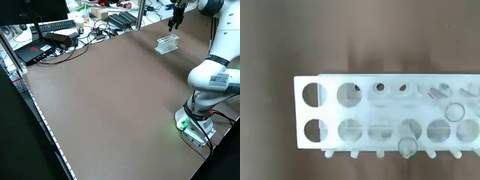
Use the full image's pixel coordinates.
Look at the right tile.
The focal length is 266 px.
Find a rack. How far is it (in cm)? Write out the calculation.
Pixel: (422, 112)
Opposite edges: (413, 74), (413, 155)
Apparent size = 155 - 74 = 81 px
Real size ~ 7.7 cm
Distance from the camera = focal length * real size / apparent size = 266 * 7.7 / 81 = 25.3 cm
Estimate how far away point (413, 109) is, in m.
0.248
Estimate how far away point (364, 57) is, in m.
0.332
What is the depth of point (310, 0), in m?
0.319
